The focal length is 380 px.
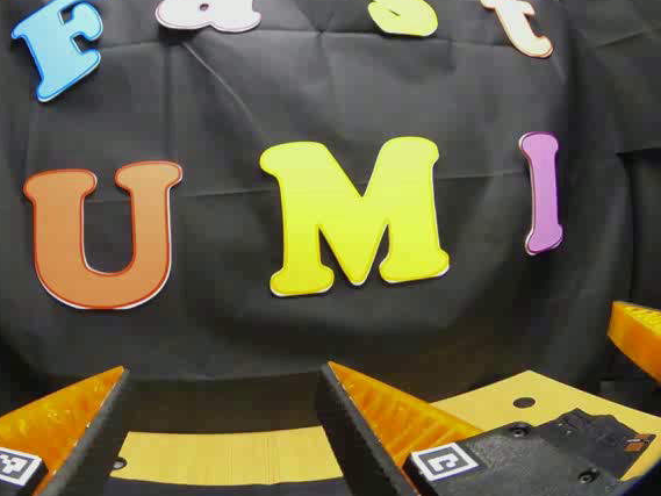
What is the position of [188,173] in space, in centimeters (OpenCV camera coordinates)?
(-22.0, -13.4, 54.2)

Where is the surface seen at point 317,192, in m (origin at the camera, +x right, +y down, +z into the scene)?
(-0.019, -0.100, 0.583)

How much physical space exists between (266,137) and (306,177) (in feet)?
0.317

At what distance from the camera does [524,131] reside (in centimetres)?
62.0

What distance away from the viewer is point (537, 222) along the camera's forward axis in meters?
0.623

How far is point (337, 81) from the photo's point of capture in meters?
0.598

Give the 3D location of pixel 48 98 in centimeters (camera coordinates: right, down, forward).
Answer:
(-48.3, -30.5, 46.4)

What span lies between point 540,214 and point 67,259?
837 millimetres

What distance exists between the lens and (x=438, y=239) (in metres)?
0.635

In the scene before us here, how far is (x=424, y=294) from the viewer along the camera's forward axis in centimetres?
64.6

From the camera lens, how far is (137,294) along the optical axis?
523mm

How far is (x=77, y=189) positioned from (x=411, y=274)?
584 millimetres

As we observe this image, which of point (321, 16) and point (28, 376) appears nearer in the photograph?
point (28, 376)

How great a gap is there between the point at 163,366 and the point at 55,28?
0.773 meters

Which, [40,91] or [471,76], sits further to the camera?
[471,76]

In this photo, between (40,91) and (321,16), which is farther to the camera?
(321,16)

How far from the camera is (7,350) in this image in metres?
0.458

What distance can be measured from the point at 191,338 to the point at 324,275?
245mm

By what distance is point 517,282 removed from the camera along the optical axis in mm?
640

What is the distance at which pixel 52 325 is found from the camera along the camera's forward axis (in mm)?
485

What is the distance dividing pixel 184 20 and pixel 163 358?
0.692 m
